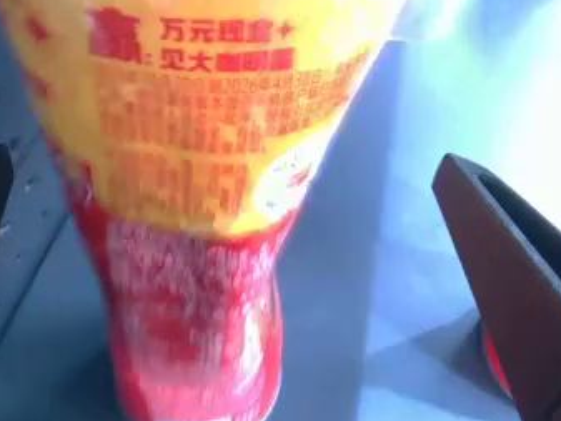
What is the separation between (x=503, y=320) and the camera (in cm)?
11.0

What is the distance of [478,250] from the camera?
4.61 inches

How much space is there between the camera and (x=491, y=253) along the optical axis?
11.2 cm

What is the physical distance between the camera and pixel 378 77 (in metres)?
0.328

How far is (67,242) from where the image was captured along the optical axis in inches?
9.77

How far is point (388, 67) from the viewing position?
0.335 m

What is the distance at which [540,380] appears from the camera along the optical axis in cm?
9.9

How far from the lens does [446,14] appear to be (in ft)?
1.246

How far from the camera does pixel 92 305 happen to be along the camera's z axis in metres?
0.232
